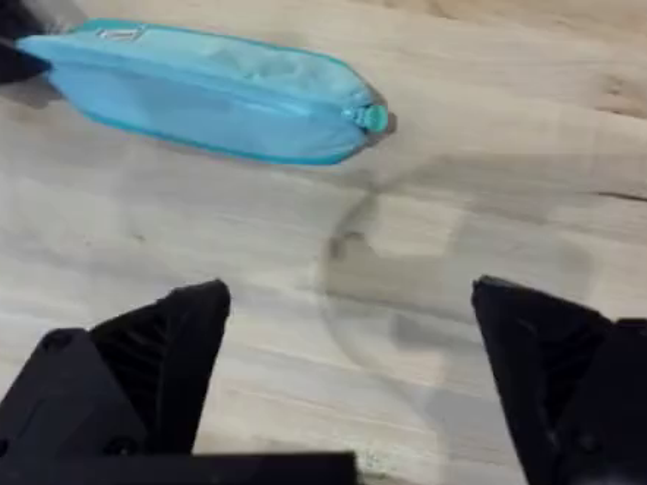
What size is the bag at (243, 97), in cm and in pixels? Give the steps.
True span ≈ 22.7 cm
Endpoints: (43, 59), (386, 125)
Span in pixels = √((386 - 43)² + (125 - 59)²) = 349 px
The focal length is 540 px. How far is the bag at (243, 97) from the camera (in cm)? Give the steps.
Distance = focal length · true span / span in pixels = 540 · 22.7 / 349 = 35.1 cm
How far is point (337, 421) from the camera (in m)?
0.445
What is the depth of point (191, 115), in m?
0.355
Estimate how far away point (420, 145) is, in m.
0.412
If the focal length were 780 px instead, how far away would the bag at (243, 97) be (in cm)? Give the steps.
Distance = focal length · true span / span in pixels = 780 · 22.7 / 349 = 50.7 cm
